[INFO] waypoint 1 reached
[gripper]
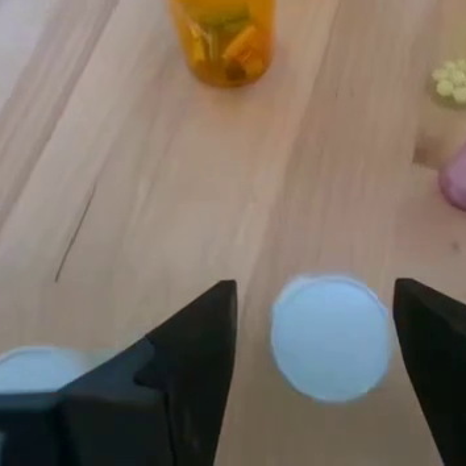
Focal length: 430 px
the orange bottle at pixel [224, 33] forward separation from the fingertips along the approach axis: 64 millimetres
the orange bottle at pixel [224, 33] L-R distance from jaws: 30 millimetres to the left
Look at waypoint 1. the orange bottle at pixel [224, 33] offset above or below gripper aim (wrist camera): 67 millimetres up
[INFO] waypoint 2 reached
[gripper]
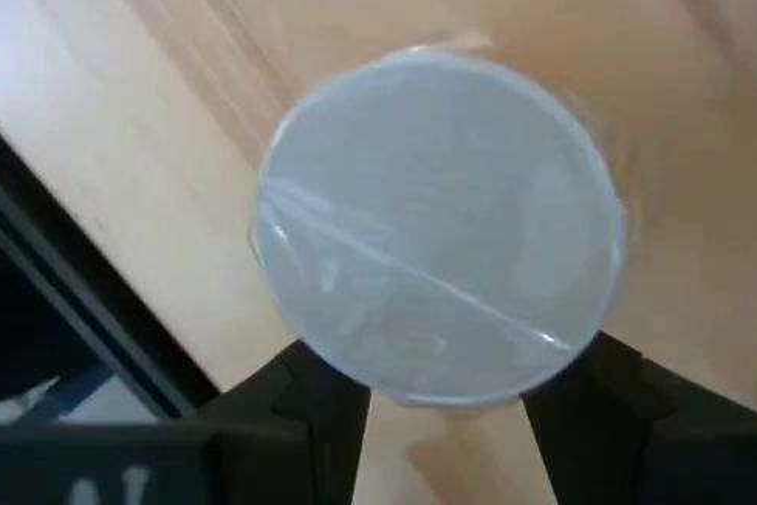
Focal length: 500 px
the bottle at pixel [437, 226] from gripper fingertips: 55 millimetres
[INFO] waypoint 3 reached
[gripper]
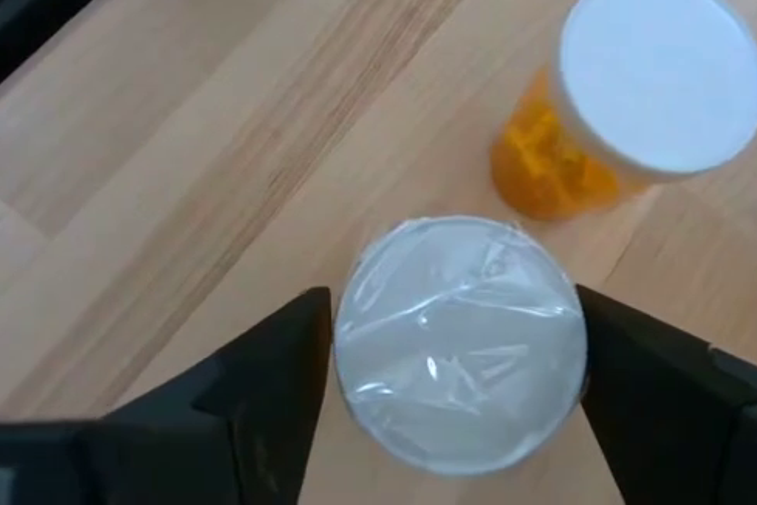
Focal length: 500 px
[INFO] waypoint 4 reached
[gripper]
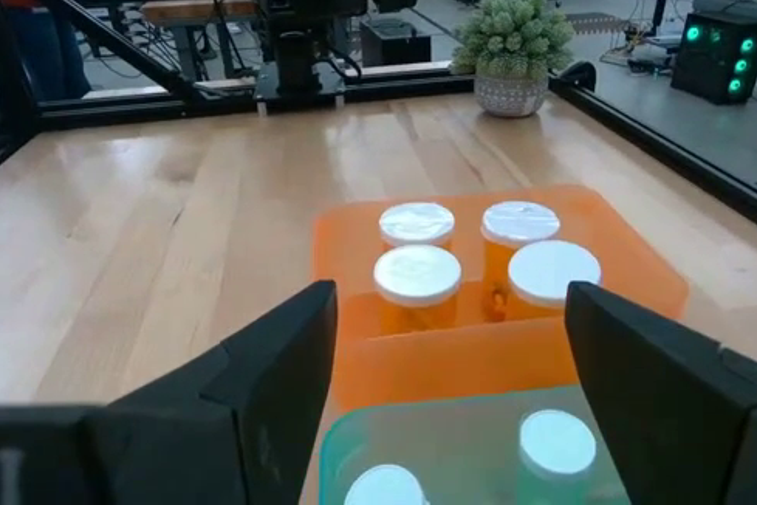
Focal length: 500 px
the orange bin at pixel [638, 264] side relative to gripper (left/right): right
